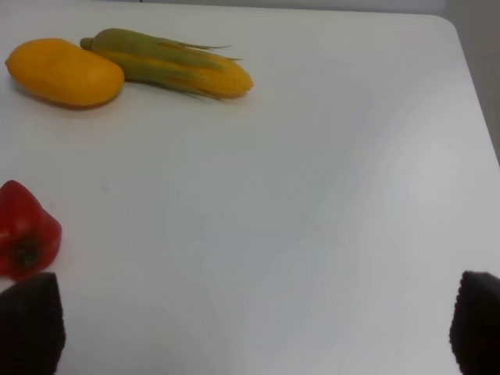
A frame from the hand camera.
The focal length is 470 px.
teleop check: sideways distance from claw to the mango located at (65, 72)? [centimetres]
left by 17.0 centimetres
Along the gripper's axis, how far is the mango located at (65, 72) ahead of the jaws? [centimetres]
37.4 centimetres
